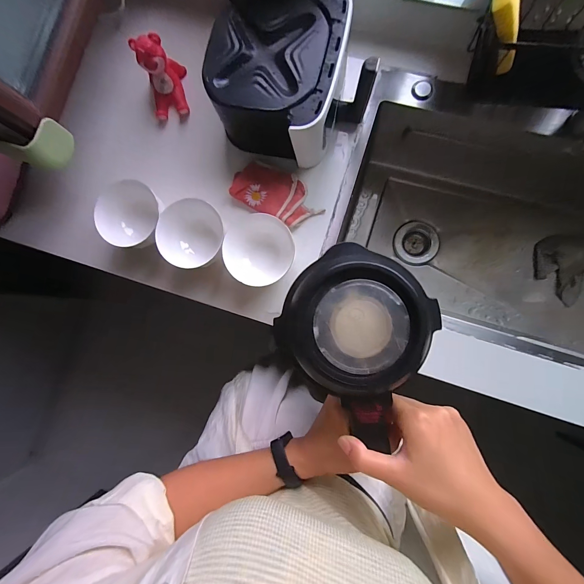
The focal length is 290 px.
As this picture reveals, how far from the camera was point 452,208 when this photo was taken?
2.423 feet

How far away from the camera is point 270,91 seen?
1.448 feet

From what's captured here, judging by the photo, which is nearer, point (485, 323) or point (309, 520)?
point (309, 520)

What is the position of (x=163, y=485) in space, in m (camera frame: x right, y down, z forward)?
(-0.139, 0.210, 0.311)

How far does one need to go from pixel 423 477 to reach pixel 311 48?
1.862 feet

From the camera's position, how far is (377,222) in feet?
2.449

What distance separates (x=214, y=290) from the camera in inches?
22.31

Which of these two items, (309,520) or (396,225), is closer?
(309,520)

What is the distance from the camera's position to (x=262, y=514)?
0.736 feet

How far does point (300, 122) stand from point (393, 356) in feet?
1.203

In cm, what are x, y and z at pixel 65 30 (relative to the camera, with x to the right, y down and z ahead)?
(-39.0, -45.0, 49.4)

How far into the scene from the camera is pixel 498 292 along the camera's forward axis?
715 mm

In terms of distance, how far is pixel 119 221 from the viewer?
545mm

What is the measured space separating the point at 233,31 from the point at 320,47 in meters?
0.146

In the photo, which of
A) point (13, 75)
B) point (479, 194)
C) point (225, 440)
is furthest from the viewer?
point (479, 194)

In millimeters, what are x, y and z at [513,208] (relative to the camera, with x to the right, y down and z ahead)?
(528, -198, 683)

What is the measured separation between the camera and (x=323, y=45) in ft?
1.425

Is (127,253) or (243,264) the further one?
(127,253)

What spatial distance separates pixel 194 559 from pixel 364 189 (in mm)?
746

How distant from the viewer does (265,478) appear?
0.333 metres

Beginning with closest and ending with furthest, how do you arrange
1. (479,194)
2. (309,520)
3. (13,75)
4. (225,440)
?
(309,520) < (225,440) < (13,75) < (479,194)

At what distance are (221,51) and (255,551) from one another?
0.627 meters

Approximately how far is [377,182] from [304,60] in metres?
0.368
